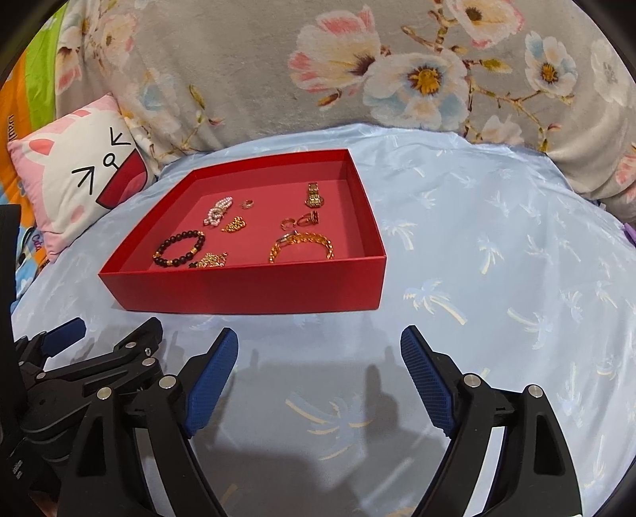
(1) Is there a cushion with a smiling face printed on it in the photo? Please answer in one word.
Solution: Yes
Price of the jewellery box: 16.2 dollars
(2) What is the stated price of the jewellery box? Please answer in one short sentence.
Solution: The stated price is 16.2 dollars.
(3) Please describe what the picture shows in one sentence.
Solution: The picture shows an open red box holding several pieces of jewellery on a light blue patterned sheet, with a cushion and floral fabric behind it and black gripper jaws with blue pads in the foreground.
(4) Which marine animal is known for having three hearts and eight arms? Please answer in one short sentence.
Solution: The octopus is known for having three hearts and eight arms.
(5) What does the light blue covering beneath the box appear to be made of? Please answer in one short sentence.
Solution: It appears to be made of fabric.
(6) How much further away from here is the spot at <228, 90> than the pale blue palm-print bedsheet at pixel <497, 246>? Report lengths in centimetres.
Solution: About 18 cm further away.
